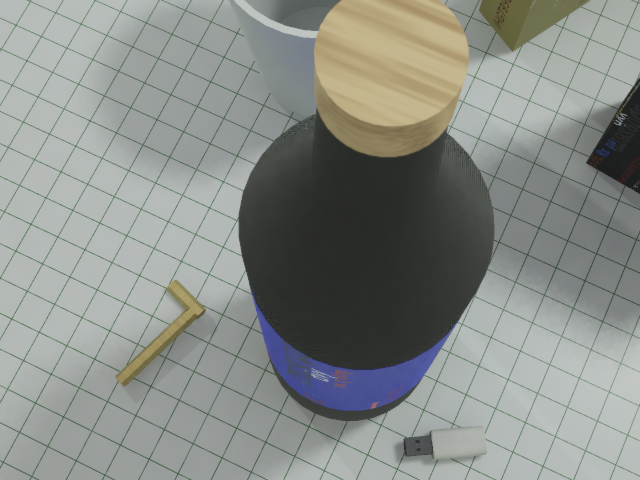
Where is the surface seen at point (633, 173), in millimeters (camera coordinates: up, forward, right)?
(31, 502, 146)

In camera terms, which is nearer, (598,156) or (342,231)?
(342,231)

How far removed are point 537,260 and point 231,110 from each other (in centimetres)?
16.4

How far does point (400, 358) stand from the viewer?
0.333m

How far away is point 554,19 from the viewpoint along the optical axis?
534mm

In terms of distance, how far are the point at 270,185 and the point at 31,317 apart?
24.2 cm

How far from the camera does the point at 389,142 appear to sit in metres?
0.213

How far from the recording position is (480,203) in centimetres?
30.7

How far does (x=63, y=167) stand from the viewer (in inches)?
20.52

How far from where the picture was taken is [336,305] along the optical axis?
0.966ft

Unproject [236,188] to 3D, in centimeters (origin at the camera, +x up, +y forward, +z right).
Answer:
(2.5, 51.8, -4.0)

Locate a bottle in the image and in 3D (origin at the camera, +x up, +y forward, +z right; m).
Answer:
(368, 213), at (0.006, 0.258, 0.012)

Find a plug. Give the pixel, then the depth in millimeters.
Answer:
[448,443], 476 millimeters

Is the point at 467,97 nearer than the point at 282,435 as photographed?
No

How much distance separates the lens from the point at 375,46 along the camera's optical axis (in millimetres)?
209

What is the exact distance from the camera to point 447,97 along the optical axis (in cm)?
20.6

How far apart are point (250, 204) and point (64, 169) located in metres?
0.235

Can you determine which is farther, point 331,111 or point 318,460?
point 318,460
